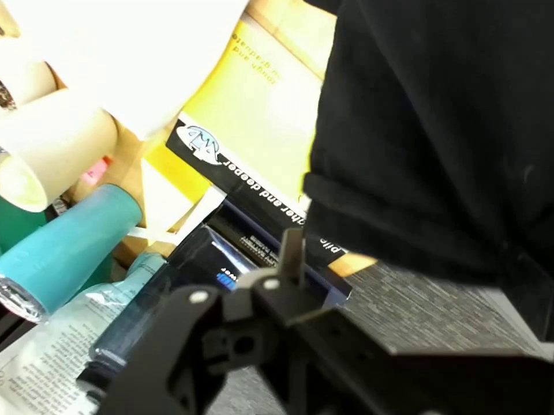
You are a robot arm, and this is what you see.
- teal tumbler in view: yep
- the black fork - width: not in this picture
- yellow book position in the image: (x=265, y=98)
